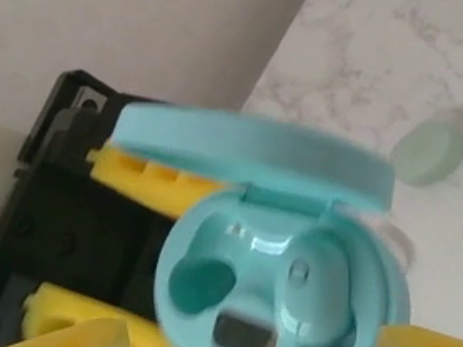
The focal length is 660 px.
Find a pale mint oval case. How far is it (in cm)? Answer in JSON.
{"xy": [277, 287], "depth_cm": 13.1}
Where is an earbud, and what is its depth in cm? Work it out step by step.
Pixel: (313, 286)
Opposite edges: (279, 293), (348, 290)
Size in the image = √((348 - 279)² + (293 - 290)²) = 69 px
Real size ≈ 1.4 cm
Distance from the camera = focal length · real size / size in the image = 660 · 1.4 / 69 = 13.4 cm
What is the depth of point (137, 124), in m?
0.124
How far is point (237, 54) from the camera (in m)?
0.816
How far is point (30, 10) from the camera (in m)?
0.671
